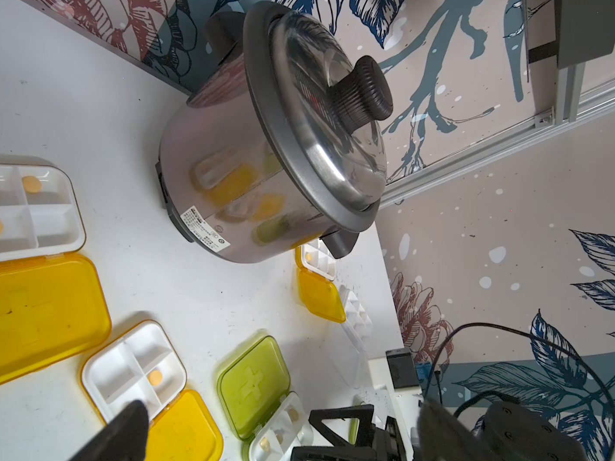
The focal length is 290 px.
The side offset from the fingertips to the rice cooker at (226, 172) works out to 1.8 inches left.
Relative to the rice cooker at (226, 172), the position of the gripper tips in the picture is lower.
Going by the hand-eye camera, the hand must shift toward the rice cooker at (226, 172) up.
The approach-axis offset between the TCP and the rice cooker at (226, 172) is 6.9 inches.
